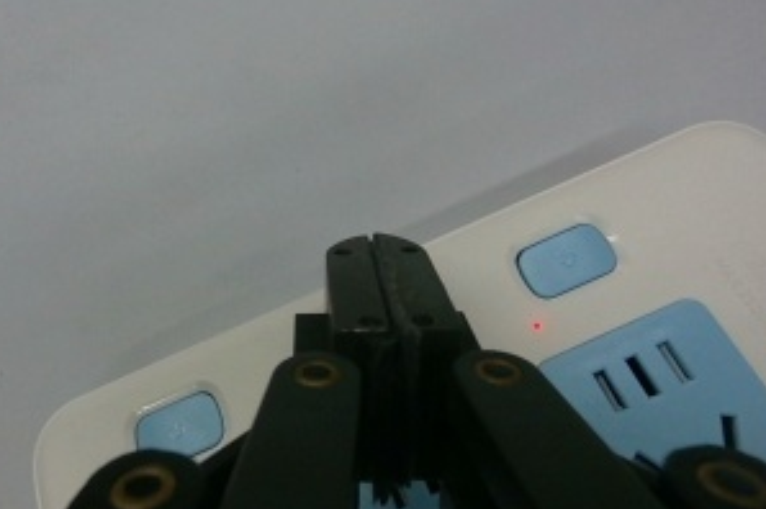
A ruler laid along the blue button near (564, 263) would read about 2 centimetres.
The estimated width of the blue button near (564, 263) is 1 centimetre.
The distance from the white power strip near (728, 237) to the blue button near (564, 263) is 3 centimetres.
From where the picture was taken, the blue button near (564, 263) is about 11 centimetres away.
